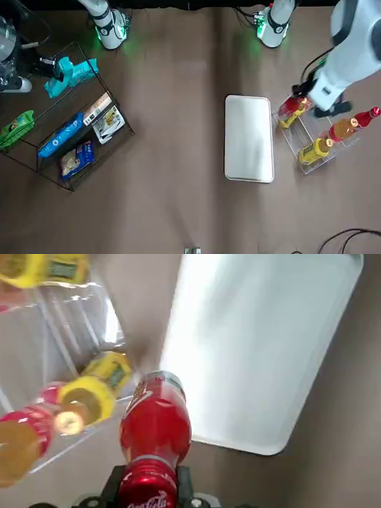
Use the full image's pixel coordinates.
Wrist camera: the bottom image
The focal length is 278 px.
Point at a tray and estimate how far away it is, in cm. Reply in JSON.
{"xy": [259, 322], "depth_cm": 45.5}
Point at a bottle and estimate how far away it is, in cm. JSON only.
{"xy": [154, 423], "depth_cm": 17.5}
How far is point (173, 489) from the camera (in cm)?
12.4
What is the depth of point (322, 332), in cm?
45.6
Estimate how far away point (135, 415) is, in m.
0.19
